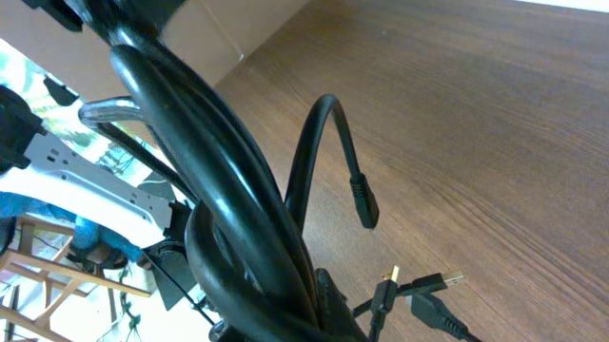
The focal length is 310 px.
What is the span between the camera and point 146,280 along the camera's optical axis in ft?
6.00

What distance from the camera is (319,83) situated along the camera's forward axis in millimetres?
746

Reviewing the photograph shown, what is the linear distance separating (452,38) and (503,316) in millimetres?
518

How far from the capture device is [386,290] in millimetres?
185

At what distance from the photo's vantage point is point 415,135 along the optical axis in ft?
1.78

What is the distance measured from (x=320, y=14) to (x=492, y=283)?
830mm

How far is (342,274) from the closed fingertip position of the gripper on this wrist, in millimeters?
402

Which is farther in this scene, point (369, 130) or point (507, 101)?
point (369, 130)

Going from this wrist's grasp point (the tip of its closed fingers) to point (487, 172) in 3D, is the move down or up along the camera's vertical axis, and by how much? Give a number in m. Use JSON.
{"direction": "up", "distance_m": 0.032}

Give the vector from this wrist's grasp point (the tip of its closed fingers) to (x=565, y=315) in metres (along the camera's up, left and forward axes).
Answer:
(-0.123, -0.287, 0.238)

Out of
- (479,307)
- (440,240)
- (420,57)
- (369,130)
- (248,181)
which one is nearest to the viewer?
(248,181)

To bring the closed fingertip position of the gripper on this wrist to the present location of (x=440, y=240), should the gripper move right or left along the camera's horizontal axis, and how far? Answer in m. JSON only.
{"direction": "right", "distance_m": 0.194}

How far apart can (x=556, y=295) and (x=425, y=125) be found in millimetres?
304

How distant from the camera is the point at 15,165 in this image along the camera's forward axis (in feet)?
1.01

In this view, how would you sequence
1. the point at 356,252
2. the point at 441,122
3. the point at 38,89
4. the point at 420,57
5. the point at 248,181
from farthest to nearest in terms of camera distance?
the point at 38,89
the point at 420,57
the point at 441,122
the point at 356,252
the point at 248,181

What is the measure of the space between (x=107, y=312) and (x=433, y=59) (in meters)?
2.18

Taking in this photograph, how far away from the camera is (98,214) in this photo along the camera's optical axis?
0.39 meters

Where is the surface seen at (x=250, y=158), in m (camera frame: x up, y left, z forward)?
(0.003, 0.012, 0.071)

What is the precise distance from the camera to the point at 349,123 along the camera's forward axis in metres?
0.63

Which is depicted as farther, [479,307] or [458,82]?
[458,82]

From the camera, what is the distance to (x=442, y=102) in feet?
1.81

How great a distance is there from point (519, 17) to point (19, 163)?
2.605ft

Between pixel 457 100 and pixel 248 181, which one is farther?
pixel 457 100

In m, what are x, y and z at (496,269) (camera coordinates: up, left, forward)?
(-0.124, -0.243, 0.383)

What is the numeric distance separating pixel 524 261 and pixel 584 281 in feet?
0.18

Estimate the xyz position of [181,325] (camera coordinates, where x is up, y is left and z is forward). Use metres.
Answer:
(-0.779, 0.605, 1.540)

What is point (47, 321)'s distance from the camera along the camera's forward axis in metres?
1.61
